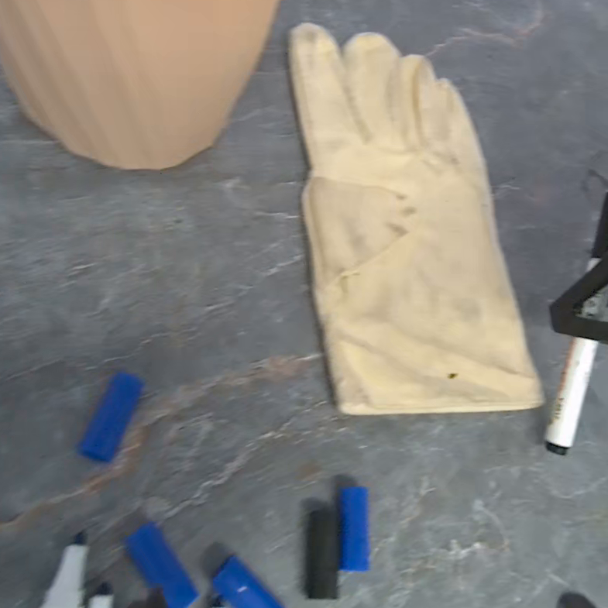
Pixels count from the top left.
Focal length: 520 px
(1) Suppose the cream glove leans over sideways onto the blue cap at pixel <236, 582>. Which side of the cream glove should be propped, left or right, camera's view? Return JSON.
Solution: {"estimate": "left"}
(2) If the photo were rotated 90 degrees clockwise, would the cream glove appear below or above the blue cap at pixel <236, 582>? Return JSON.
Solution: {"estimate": "below"}
